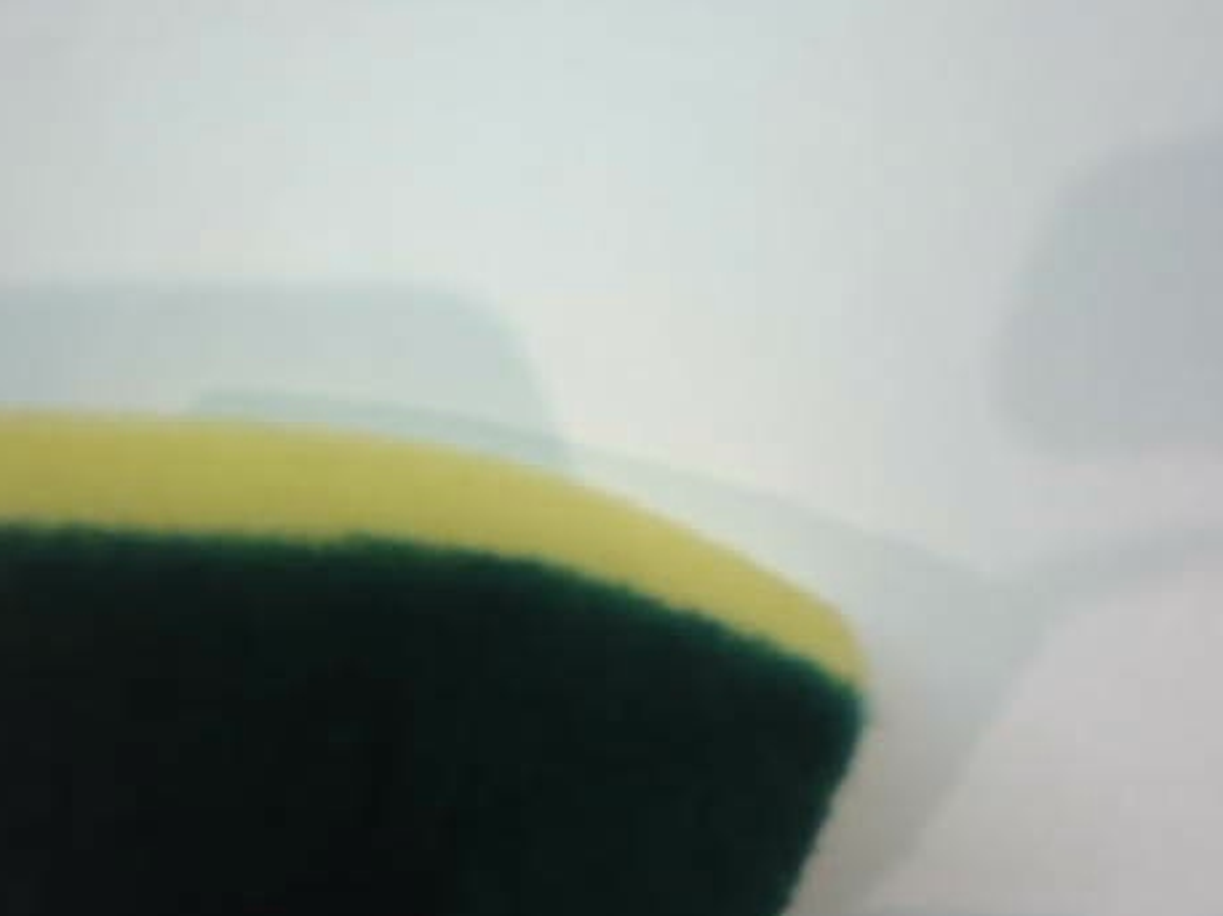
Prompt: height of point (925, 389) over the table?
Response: 0.0 inches

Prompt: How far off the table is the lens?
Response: 4.0 inches

